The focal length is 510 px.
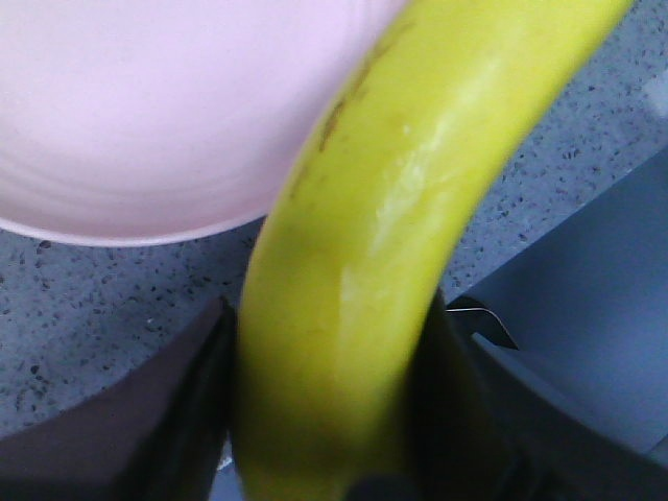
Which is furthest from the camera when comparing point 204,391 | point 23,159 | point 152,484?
point 23,159

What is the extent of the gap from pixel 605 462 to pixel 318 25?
17.7 cm

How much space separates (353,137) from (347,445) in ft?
0.191

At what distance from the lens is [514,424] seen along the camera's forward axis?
76mm

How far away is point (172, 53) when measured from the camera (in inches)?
7.51

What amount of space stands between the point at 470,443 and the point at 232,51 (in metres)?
0.162

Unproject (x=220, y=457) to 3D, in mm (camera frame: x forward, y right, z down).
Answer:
(114, -25, 51)

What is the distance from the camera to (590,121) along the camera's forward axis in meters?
0.218

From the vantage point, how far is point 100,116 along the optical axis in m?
0.184

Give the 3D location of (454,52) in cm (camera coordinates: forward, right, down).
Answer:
(8.8, 2.1, -3.0)

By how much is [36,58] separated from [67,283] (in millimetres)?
80

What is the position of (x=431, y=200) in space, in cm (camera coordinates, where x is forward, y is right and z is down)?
(9.1, 1.7, -0.5)

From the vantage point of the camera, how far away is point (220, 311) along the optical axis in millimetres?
114

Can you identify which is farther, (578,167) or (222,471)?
(578,167)

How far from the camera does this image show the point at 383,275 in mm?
92

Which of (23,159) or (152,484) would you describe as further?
(23,159)

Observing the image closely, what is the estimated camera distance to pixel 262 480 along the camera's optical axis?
4.11 inches

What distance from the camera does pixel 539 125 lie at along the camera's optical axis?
0.214 metres

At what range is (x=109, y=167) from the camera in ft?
0.592

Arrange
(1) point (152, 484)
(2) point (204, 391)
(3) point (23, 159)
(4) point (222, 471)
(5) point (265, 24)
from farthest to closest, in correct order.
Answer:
(5) point (265, 24) > (3) point (23, 159) > (4) point (222, 471) > (2) point (204, 391) > (1) point (152, 484)

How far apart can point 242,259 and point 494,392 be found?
0.397 feet

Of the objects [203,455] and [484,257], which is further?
[484,257]
